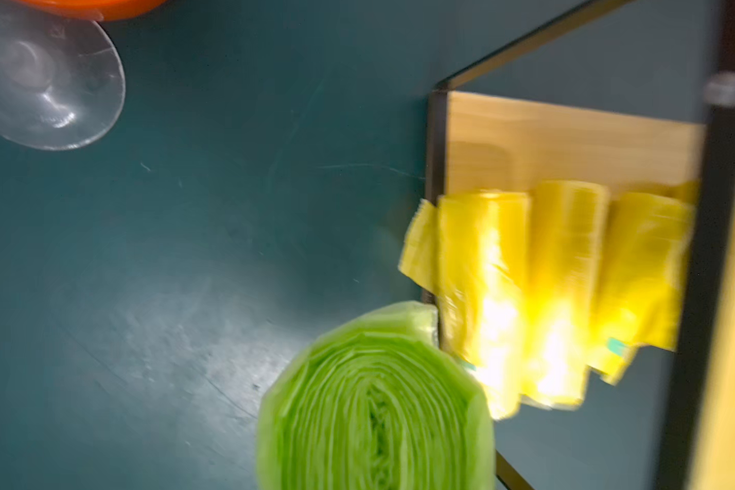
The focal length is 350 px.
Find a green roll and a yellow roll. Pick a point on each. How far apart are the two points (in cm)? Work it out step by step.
Green roll: pixel (374, 437), depth ≈ 7.5 cm
Yellow roll: pixel (484, 219), depth ≈ 19.4 cm
Difference in the image plane ≈ 8.2 cm
Depth difference = 19.4 - 7.5 = 11.9 cm
Total distance = √(difference in the image plane² + depth difference²) = √(8.2² + 11.9²) = 14.5 cm
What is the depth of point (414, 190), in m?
0.248
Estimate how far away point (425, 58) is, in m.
0.236
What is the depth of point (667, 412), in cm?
9.3
